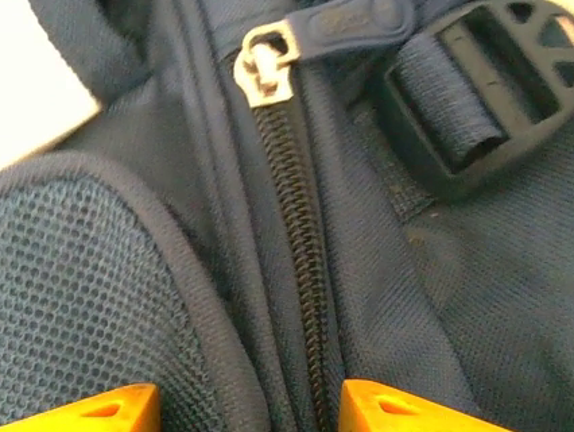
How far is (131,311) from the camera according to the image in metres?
0.092

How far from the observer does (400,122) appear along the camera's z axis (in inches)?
4.86

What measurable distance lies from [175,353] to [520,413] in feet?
0.275

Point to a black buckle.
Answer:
(485,83)

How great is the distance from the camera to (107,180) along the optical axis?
0.095 metres

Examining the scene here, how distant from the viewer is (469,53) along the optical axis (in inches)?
4.66

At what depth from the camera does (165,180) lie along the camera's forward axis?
0.345ft

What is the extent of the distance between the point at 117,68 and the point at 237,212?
0.043m

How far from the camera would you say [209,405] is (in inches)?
3.49

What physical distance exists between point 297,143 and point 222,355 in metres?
0.043

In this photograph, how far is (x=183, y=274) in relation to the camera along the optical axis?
0.305 feet

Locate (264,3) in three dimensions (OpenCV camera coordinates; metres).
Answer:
(-0.005, -0.044, 0.110)

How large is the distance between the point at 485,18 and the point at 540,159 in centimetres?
3.7

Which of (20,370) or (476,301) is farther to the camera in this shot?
(476,301)

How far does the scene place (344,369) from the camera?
105mm

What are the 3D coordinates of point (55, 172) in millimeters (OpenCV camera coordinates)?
(-43, -8, 94)
